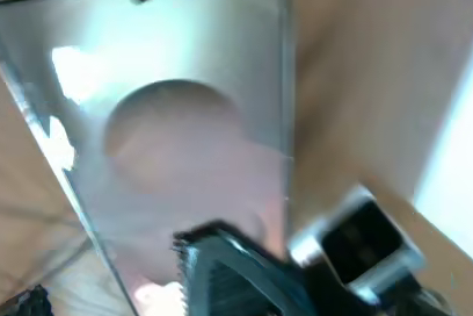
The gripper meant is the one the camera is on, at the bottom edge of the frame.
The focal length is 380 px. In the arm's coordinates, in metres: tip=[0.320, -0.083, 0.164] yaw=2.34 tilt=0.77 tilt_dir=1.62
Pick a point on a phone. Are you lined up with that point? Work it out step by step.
Phone: at (144, 56)
Spot straight below the gripper: (17, 12)
Error right in the image ≈ 0.058 m
Error up in the image ≈ -0.046 m
Image right, in the arm's axes = (cos(yaw), sin(yaw)) = (cos(2.34), sin(2.34)) = (-0.696, 0.718)
Image up, in the arm's axes = (-sin(yaw), cos(yaw)) = (-0.718, -0.696)
Move = error right · image right + error up · image up = 0.058 · (-0.696, 0.718) + (-0.046) · (-0.718, -0.696) = (-0.007, 0.074) m
Goal = tip + move = (0.320, -0.083) + (-0.007, 0.074) = (0.313, -0.009) m
Distance to move = √((-0.007)² + 0.074²) = 0.074 m
Lined up (within 0.02 m)? 0.074 ≥ 0.02, so no
